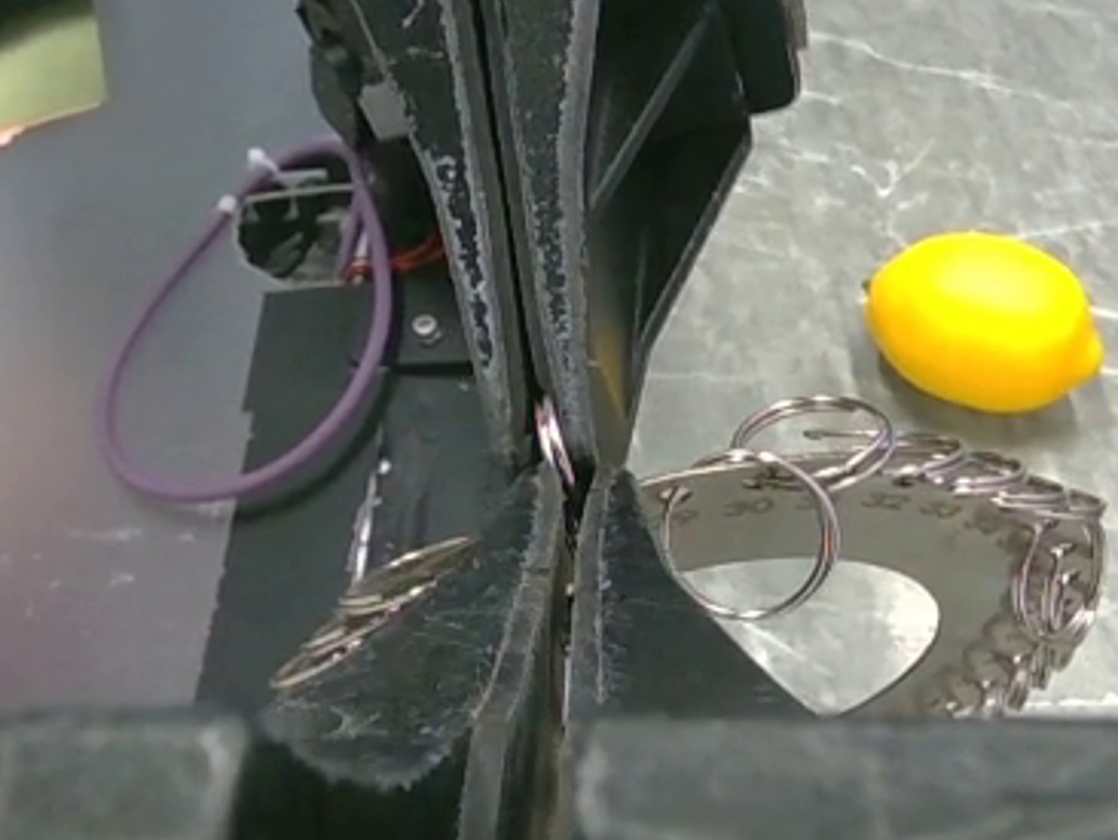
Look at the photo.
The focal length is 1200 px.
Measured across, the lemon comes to 8.2cm.
